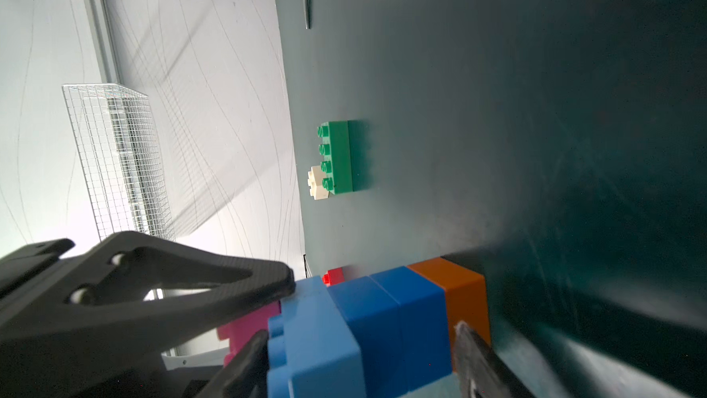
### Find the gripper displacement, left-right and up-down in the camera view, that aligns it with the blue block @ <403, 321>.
The gripper is lined up with the blue block @ <403, 321> once it moves 1.5 cm to the right and 1.1 cm up.

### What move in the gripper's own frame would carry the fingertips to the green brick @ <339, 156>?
For the tool tip to get to the green brick @ <339, 156>, move it 1.7 cm to the left, 0.5 cm up and 17.5 cm forward.

